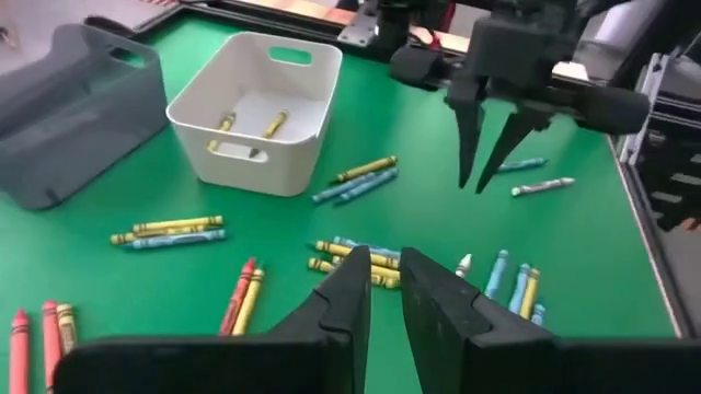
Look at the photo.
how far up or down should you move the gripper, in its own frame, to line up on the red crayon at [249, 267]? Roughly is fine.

Down 0.11 meters.

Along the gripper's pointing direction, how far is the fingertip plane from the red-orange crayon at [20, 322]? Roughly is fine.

Approximately 0.11 meters.

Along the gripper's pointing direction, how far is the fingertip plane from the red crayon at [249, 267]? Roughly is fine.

Approximately 0.17 meters.

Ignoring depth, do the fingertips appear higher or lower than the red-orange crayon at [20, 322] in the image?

Higher.

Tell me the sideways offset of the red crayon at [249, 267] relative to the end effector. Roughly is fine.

Left 0.10 meters.

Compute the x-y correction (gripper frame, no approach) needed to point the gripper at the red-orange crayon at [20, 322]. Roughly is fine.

Left 0.25 meters and down 0.12 meters.

